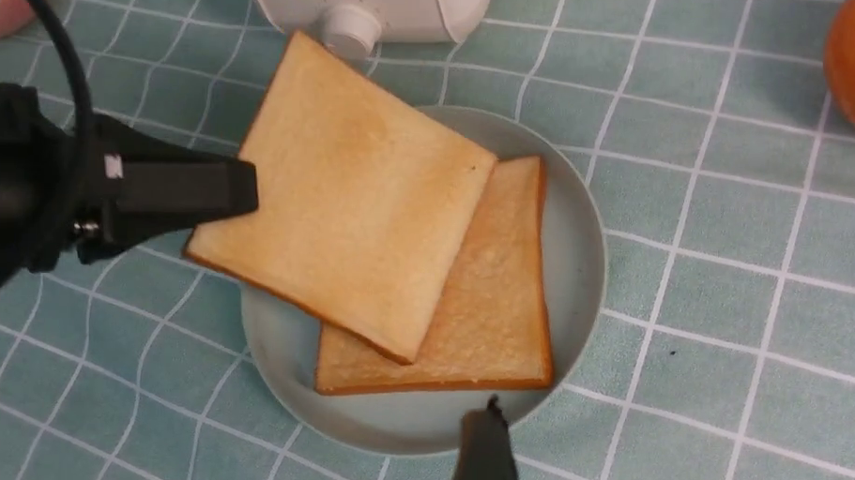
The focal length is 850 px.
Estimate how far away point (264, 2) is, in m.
0.481
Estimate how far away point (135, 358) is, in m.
0.475
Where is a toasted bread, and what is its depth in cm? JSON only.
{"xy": [370, 173], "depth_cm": 43.3}
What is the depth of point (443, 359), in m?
0.405
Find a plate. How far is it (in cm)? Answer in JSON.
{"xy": [403, 425], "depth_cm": 41.6}
